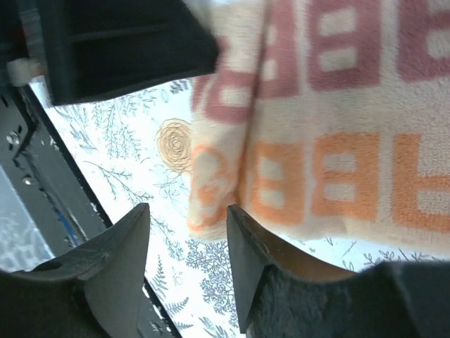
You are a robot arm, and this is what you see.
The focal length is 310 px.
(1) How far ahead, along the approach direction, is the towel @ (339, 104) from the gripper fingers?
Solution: Projected onto the approach axis, the distance from the fingertips to the towel @ (339, 104) comes to 3.0 centimeters.
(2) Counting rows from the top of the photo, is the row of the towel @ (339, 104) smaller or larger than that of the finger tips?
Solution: The row number is smaller for the towel @ (339, 104).
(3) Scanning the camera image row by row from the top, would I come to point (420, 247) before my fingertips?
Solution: No.
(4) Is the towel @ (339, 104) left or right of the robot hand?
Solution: From the hand's current position, the towel @ (339, 104) is to the right.
